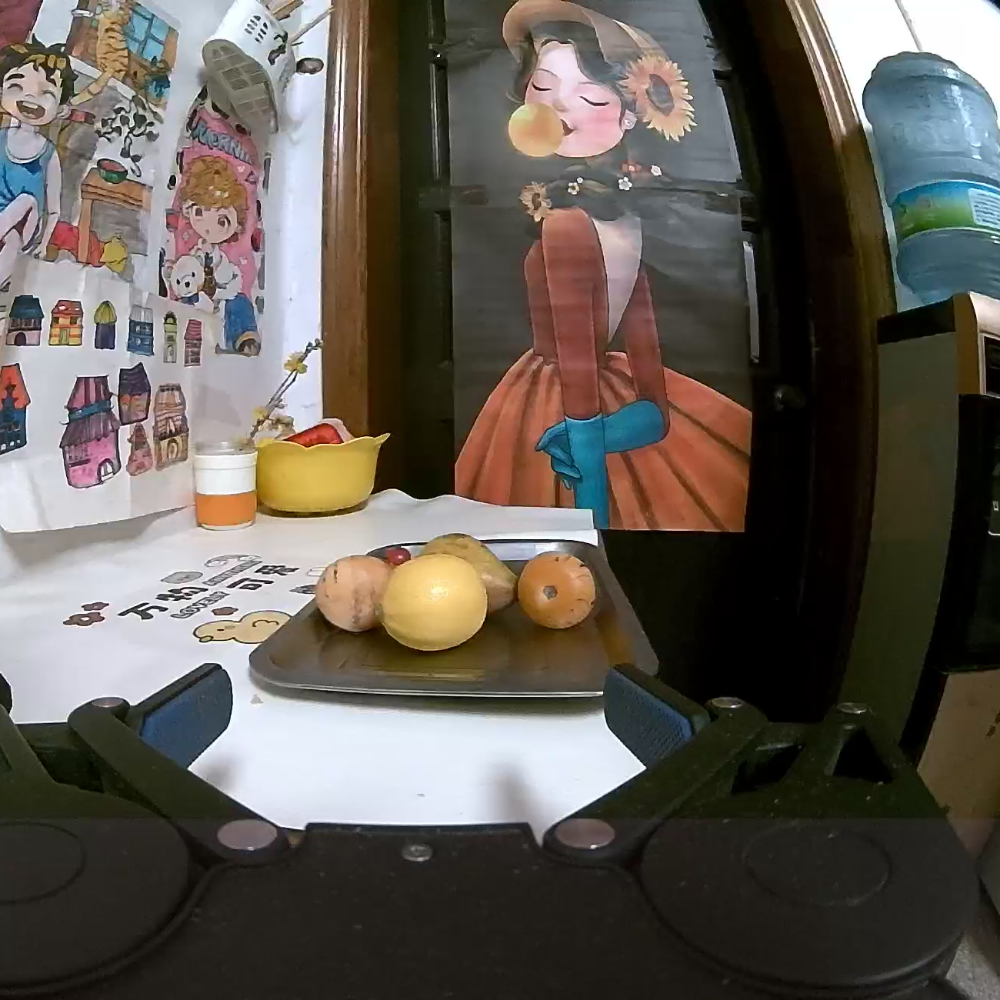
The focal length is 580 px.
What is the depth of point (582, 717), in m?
0.245
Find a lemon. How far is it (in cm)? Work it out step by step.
Pixel: (434, 605)
Endpoints: (382, 602), (487, 602)
Size in pixels = 487 − 382 = 105 px
Physical size ≈ 5.7 cm
Distance from the camera = focal length × physical size / size in pixels = 580 × 5.7 / 105 = 31.5 cm
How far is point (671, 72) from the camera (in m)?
0.857
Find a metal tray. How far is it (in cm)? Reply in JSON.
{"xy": [515, 658], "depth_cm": 30.8}
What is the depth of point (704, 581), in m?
1.062
